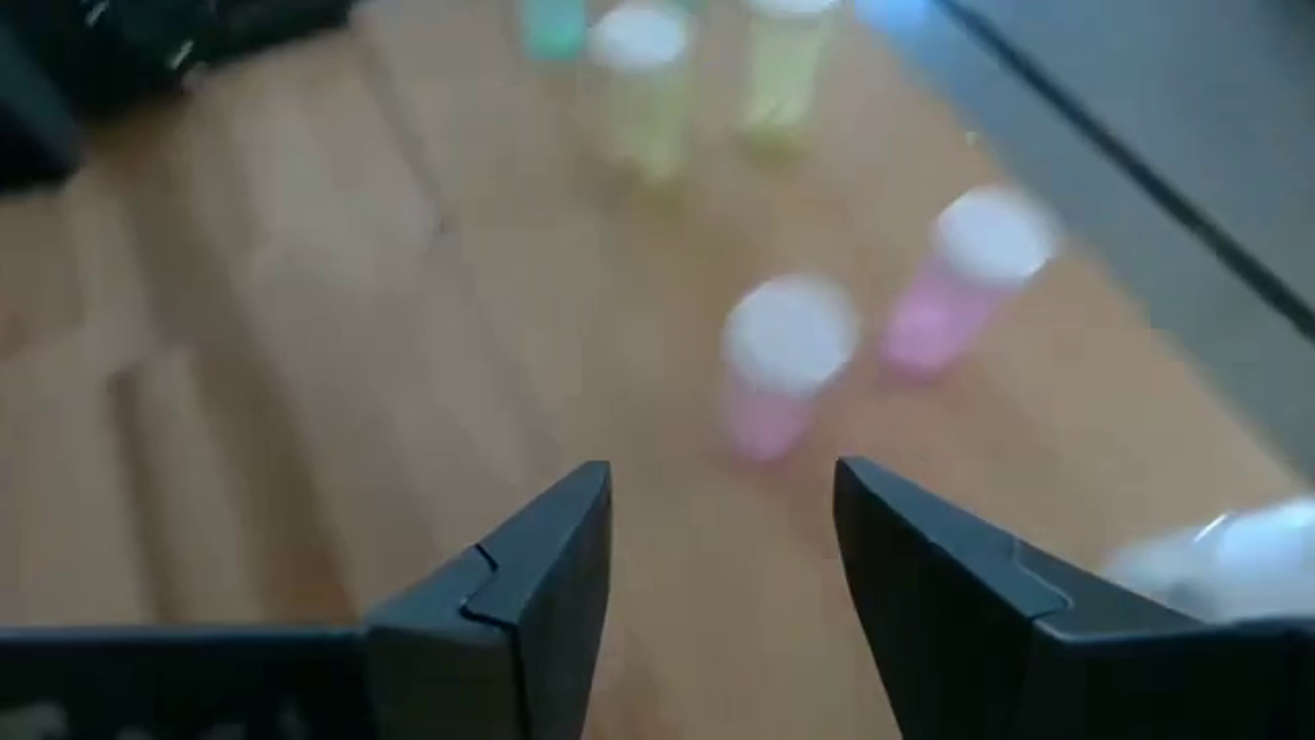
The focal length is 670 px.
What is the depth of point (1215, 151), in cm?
153.0
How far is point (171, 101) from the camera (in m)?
0.458
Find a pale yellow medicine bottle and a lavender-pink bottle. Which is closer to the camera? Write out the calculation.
Pale yellow medicine bottle: pixel (642, 31), depth ≈ 19.3 cm
Lavender-pink bottle: pixel (993, 235), depth ≈ 16.3 cm
Comparison: 16.3 < 19.3
Closer: lavender-pink bottle
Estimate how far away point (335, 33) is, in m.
0.493
